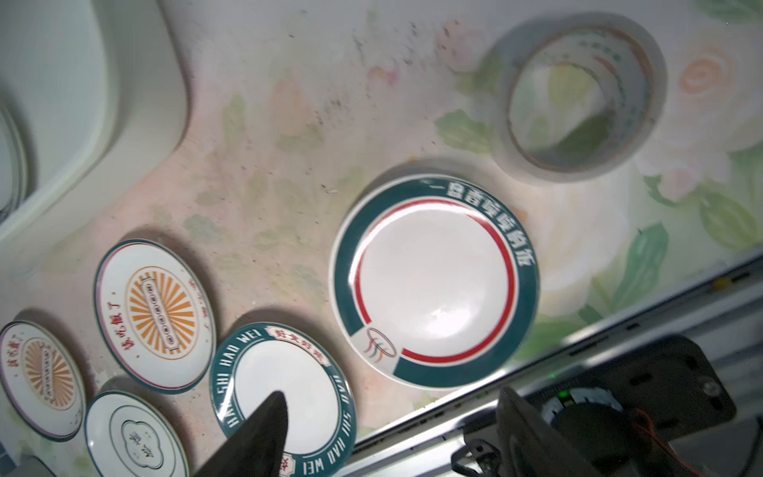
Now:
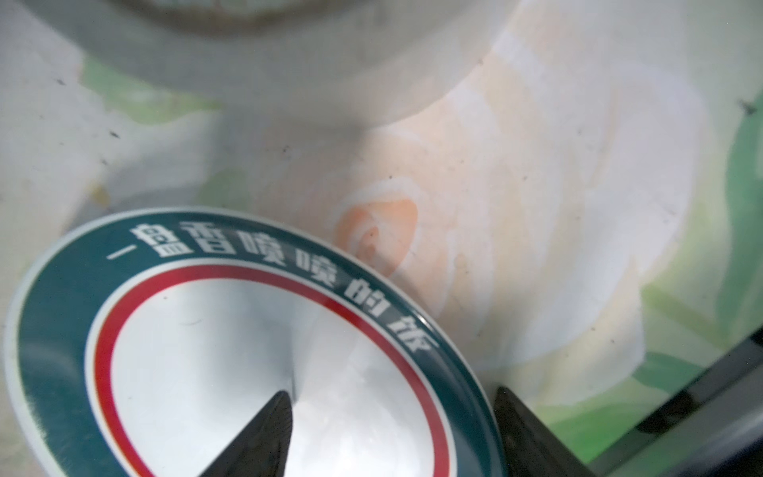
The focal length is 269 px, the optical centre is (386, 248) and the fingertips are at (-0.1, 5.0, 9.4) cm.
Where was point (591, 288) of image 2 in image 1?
[575, 270]
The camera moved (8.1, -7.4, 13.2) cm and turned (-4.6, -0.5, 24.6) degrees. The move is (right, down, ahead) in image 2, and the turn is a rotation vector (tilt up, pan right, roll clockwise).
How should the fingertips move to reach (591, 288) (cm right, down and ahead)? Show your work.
Match in image 1: (575, 270)
Lens distortion: small
Corrected for the turn = (575, 270) rotated by (4.6, 0.5, -24.6) degrees = (567, 167)
Parallax in y = 167 - 288 = -121 px
Pixels from centre = 167 - 248 = -81 px
Depth = (focal length * move down - pixels from centre * move ahead) / parallax = (269 * (-7.4) - (-81) * 13.2) / (-121) = (-1990.6 - (-1069.2)) / (-121) = -921.4 / (-121) = 7.6 cm
Right of the camera = (x - centre x) * depth / focal length = (591 - 386) * 7.6 / 269 = 5.8 cm
Down from the camera = (y - centre y) * depth / focal length = (288 - 248) * 7.6 / 269 = 1.1 cm
From the fingertips = (right, down, depth) - fingertips = (5.8, 1.1, 7.6) - (-0.1, 5.0, 9.4) = (5.9, -3.9, -1.8) cm
If I closed now, would that point be between the fingertips? no
